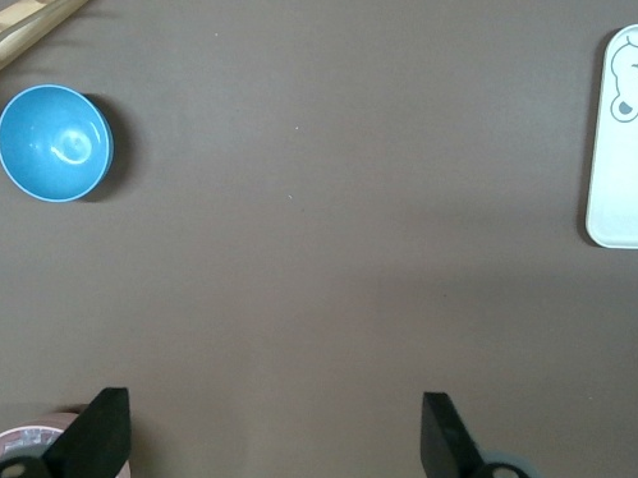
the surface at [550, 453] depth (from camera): 682mm.
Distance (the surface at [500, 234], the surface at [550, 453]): 313mm.
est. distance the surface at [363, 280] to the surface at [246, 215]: 173mm.
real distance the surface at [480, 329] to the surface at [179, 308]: 396mm.
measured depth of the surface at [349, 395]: 670mm.
